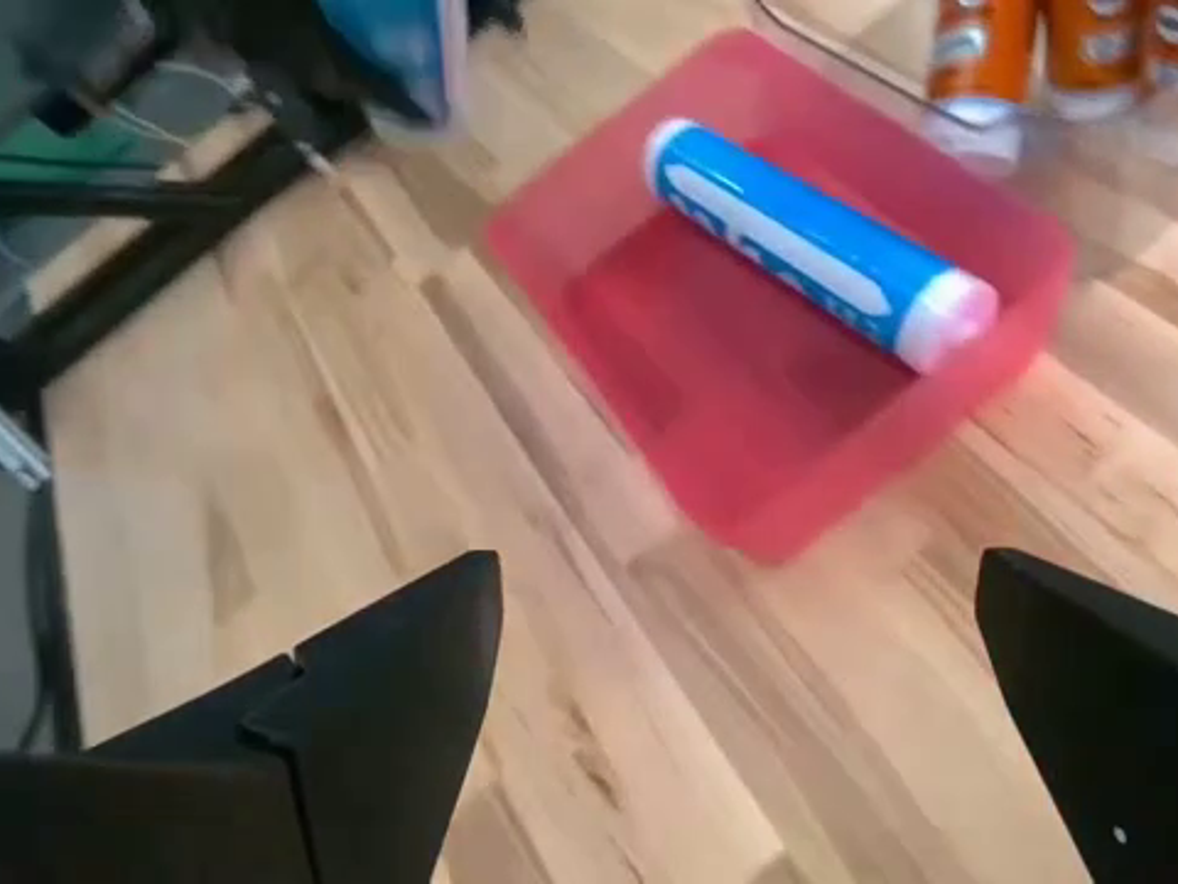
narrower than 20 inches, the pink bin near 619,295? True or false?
true
